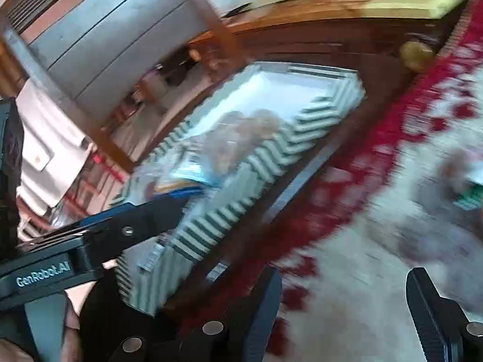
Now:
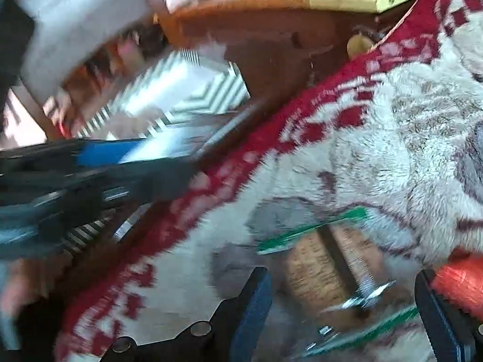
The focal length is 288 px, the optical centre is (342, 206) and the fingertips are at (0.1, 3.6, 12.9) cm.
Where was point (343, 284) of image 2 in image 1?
out of view
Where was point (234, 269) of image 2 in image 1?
[422, 237]
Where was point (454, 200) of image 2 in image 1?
out of view
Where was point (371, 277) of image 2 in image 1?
out of view
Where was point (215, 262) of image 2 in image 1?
[403, 232]
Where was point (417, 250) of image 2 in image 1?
out of view
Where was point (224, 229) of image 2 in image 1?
[393, 207]
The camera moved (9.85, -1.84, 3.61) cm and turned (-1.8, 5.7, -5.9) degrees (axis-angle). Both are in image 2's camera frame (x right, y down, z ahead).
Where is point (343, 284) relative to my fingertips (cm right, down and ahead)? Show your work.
In image 1: out of view, so can't triangulate
Estimated depth ≈ 12.8 cm
Right of the camera = (x - centre x) · depth / focal length = (343 - 342) · 12.8 / 288 = 0.0 cm
Down from the camera = (y - centre y) · depth / focal length = (284 - 206) · 12.8 / 288 = 3.5 cm
Offset = (right, down, depth) - fingertips = (0.0, 3.5, 12.8) - (0.1, 3.6, 12.9) = (-0.1, -0.1, -0.1) cm
Between the fingers? yes
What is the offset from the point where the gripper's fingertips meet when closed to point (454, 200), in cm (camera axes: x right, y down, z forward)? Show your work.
In image 1: out of view, so can't triangulate
Estimated depth ≈ 17.2 cm
Right of the camera ≈ 7.1 cm
Down from the camera ≈ -0.4 cm
Offset = (right, down, depth) - fingertips = (7.1, -0.4, 17.2) - (0.1, 3.6, 12.9) = (7.0, -4.0, 4.3) cm
Between the fingers? no
